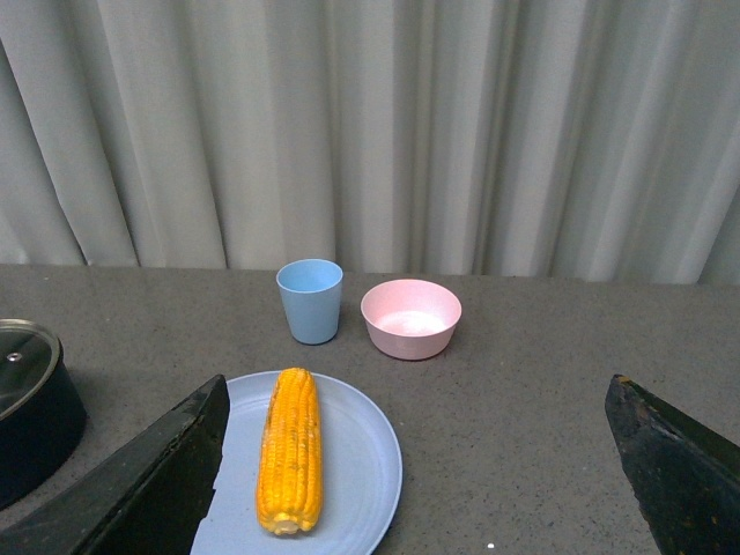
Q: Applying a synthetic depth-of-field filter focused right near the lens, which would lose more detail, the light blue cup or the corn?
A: the light blue cup
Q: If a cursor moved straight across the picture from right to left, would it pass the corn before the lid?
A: yes
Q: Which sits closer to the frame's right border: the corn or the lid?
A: the corn
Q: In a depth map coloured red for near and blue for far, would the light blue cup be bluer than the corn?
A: yes
